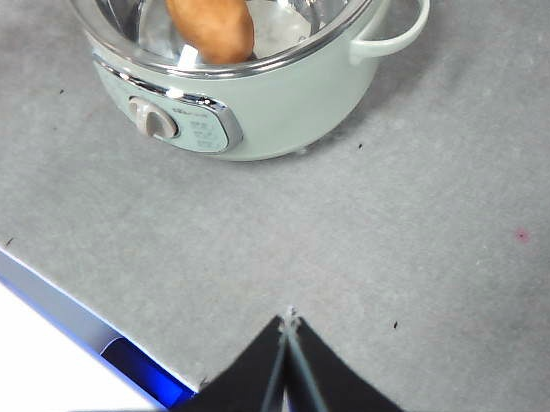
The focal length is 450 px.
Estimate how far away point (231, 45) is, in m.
0.350
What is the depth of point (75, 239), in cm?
40.6
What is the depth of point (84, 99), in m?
0.448
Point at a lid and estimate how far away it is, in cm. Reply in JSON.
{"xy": [138, 30], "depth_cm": 41.5}
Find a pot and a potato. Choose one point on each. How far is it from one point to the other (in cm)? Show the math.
Pot: at (267, 105), depth ≈ 32.1 cm
Potato: at (216, 25), depth ≈ 33.8 cm
Difference in the image plane ≈ 7.5 cm
Depth difference = 33.8 - 32.1 = 1.7 cm
Distance = sqrt(difference in the image plane^2 + depth difference^2) = sqrt(7.5^2 + 1.7^2) = 7.7 cm
